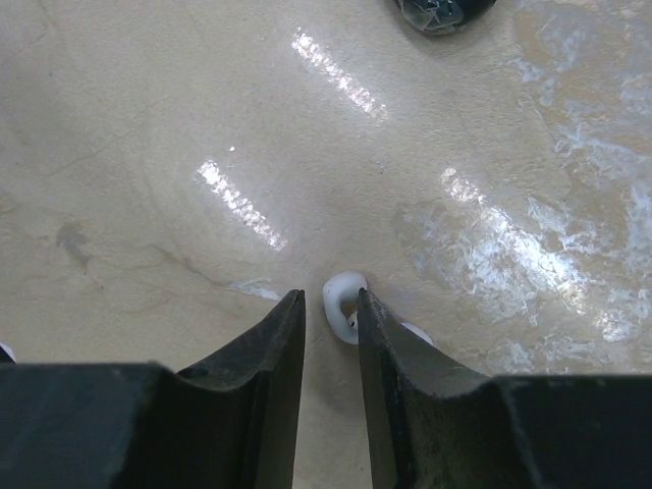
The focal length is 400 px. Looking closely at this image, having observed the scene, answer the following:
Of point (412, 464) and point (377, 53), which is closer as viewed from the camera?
point (412, 464)

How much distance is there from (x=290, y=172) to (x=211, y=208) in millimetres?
38

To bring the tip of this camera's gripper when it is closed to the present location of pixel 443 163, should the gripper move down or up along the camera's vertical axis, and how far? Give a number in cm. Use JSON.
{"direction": "up", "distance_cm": 5.1}

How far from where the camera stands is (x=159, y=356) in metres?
0.182

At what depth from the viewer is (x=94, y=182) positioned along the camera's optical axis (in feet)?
0.600

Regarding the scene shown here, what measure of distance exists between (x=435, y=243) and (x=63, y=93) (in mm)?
181

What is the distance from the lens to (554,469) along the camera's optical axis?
0.029 metres

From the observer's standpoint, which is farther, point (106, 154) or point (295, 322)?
point (106, 154)

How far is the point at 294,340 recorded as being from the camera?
0.356ft

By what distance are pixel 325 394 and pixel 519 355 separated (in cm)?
7.9

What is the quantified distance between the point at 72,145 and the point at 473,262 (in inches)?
7.28

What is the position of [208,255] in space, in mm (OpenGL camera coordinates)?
(-55, -2, -174)

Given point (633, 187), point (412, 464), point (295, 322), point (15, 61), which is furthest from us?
point (15, 61)

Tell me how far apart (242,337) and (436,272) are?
86mm

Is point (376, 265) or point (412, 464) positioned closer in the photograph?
point (412, 464)

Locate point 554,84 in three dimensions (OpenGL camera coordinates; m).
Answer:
(0.080, 0.060, -0.143)

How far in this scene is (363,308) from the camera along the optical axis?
0.127m

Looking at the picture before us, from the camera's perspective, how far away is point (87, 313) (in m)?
0.188

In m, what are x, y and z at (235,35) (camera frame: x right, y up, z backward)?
(-0.041, 0.090, -0.165)

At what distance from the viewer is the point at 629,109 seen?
0.456 ft

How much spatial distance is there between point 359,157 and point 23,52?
0.167m

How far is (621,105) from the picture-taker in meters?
0.139

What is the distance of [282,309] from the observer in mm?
120

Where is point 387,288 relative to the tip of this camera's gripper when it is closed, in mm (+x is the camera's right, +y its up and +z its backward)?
(23, 3, -10)

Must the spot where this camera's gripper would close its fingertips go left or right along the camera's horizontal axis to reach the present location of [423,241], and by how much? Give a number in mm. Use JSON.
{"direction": "right", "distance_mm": 36}

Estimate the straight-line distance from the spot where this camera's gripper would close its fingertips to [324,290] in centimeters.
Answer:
1.3

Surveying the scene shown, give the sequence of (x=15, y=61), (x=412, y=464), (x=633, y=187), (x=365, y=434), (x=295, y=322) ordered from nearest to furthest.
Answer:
1. (x=412, y=464)
2. (x=295, y=322)
3. (x=633, y=187)
4. (x=365, y=434)
5. (x=15, y=61)
